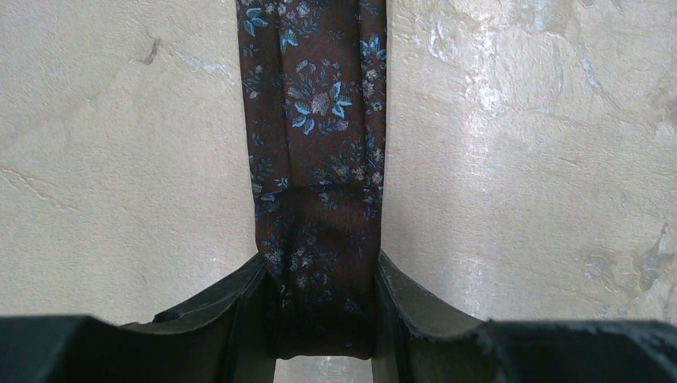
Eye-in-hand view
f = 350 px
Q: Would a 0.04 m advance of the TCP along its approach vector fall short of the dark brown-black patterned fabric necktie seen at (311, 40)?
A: Yes.
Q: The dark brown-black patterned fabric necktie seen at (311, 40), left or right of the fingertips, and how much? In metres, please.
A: Left 0.006 m.
